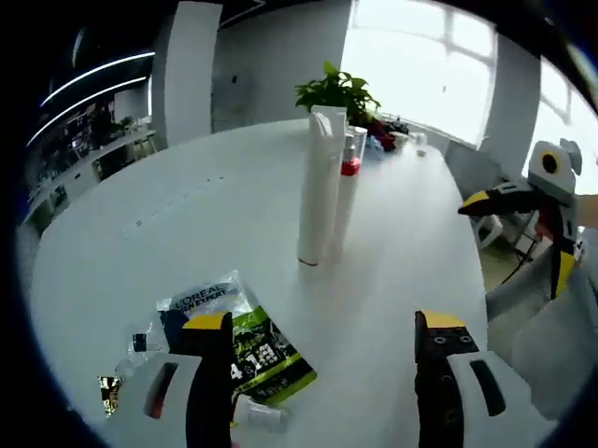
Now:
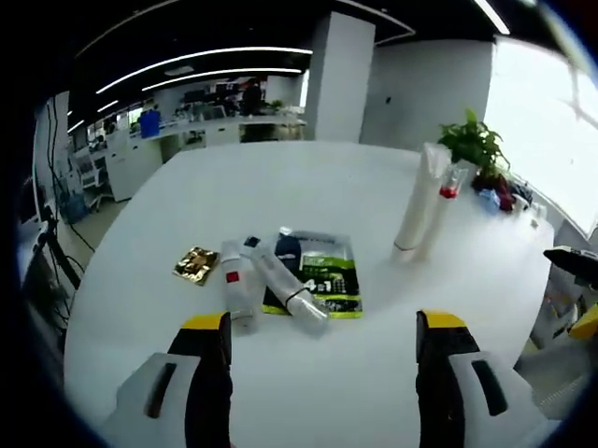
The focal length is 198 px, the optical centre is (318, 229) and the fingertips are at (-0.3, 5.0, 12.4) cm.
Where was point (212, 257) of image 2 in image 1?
[116, 387]
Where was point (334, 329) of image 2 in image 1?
[295, 408]
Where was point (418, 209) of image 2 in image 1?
[318, 203]
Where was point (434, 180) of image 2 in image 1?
[330, 159]
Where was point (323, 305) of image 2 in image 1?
[267, 395]
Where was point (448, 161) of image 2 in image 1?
[344, 129]
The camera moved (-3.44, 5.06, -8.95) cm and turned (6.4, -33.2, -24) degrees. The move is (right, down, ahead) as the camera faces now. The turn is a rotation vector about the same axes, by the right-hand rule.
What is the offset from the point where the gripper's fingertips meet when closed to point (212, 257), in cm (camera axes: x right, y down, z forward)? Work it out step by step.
In image 1: (116, 387)
Lens distortion: too large to triangulate
Depth ≈ 26.3 cm
Right of the camera ≈ -15.8 cm
Down from the camera ≈ 4.1 cm
From the fingertips = (right, down, depth) - fingertips = (-15.8, 4.1, 26.3) - (-0.3, 5.0, 12.4) = (-15.5, -0.9, 13.9) cm
Between the fingers? no
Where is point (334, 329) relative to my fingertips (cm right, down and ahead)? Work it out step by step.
In image 1: (295, 408)
Lens distortion: too large to triangulate
Depth ≈ 19.9 cm
Right of the camera ≈ 1.8 cm
Down from the camera ≈ 11.0 cm
From the fingertips = (right, down, depth) - fingertips = (1.8, 11.0, 19.9) - (-0.3, 5.0, 12.4) = (2.1, 6.0, 7.5) cm
Between the fingers? no
